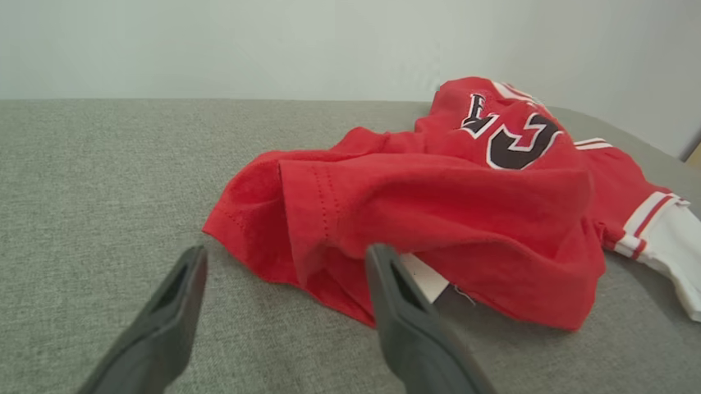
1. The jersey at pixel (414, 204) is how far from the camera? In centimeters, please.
16.0 cm
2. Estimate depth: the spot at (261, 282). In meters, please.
0.168 m
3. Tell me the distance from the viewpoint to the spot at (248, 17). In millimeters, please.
490 mm
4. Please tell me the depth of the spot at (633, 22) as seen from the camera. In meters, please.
0.818 m
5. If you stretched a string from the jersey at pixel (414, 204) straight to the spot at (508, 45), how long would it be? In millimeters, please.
648 mm
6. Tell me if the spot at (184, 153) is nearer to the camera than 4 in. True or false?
false
